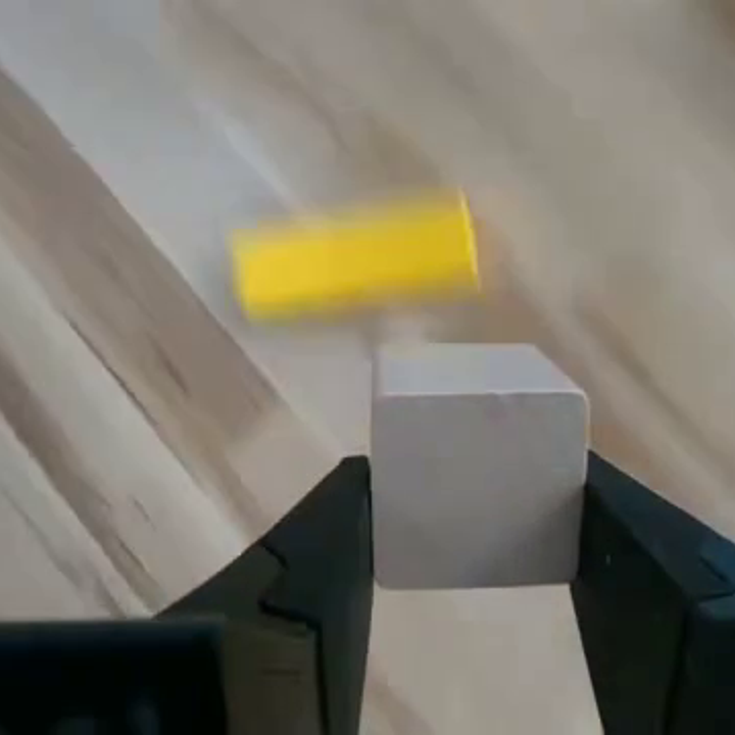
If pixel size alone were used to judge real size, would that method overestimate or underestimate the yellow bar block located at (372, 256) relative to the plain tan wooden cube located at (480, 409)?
Underestimate.
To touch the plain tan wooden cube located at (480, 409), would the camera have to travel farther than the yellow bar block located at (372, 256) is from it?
No.
